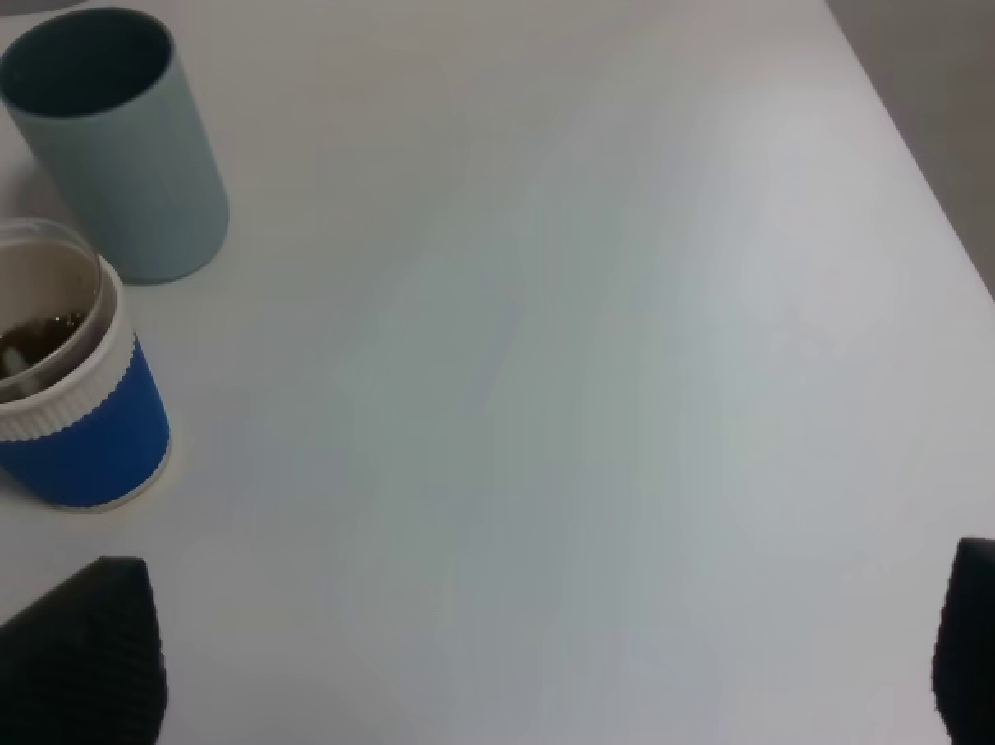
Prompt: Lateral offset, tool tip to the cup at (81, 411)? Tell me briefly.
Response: Just about 15.0 centimetres left.

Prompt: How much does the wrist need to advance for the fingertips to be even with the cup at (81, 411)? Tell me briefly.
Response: I'd say 20.6 centimetres.

